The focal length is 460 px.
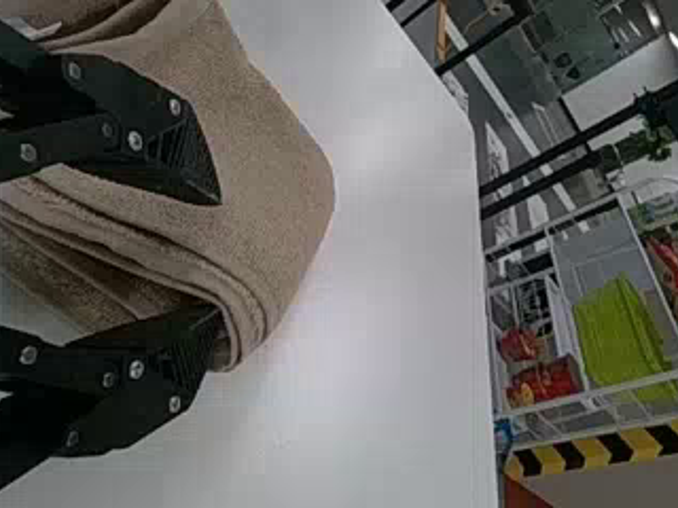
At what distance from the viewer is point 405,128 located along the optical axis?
0.59 meters

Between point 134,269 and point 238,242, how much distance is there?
0.172ft

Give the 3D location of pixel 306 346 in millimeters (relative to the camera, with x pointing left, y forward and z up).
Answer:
(21, 306, -61)

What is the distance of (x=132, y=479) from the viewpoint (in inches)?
7.96

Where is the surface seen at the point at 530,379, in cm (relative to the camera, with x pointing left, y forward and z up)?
(-64.2, 148.3, -42.2)

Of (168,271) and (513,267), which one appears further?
(513,267)

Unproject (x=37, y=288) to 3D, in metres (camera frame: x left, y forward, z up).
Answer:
(0.126, 0.204, -0.015)

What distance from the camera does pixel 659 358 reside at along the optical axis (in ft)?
3.96

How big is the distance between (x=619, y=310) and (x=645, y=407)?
0.955 feet

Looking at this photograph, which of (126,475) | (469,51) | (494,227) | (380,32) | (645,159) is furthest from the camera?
(645,159)

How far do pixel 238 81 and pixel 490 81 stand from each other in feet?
19.42

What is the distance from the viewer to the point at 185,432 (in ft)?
0.74

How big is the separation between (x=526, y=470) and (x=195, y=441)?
2.18 metres

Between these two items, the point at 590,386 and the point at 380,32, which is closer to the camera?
the point at 380,32

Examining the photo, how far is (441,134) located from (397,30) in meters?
0.19

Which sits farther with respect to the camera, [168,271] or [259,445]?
[259,445]

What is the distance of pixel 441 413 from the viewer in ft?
1.27

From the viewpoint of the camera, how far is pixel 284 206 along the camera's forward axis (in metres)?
0.28

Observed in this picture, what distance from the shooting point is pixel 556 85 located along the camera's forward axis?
31.917 ft

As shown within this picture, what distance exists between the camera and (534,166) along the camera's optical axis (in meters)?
1.97

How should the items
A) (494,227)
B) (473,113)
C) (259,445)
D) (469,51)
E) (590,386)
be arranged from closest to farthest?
(259,445) < (590,386) < (469,51) < (494,227) < (473,113)

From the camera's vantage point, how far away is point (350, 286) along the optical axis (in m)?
0.37

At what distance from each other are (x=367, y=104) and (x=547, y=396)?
50.51 inches
